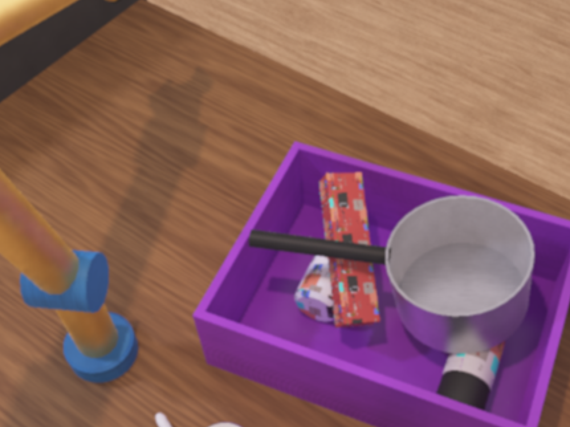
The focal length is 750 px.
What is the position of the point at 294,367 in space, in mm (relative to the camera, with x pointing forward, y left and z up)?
(858, -12, -180)

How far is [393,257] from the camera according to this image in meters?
0.908

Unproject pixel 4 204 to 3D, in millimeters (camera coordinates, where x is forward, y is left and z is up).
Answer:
(648, 238, 7)

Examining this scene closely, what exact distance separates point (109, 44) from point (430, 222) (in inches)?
28.79

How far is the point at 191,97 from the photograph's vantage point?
127.6 cm

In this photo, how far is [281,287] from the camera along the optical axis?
3.357 ft

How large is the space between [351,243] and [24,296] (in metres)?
0.375

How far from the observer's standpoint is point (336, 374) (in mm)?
827

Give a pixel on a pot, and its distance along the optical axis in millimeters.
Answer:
[444,269], 954 millimeters

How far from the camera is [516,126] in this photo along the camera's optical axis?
2291mm

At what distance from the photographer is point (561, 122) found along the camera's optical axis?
7.521ft

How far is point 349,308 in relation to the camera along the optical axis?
0.902m

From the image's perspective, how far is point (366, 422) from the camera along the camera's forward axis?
2.926ft
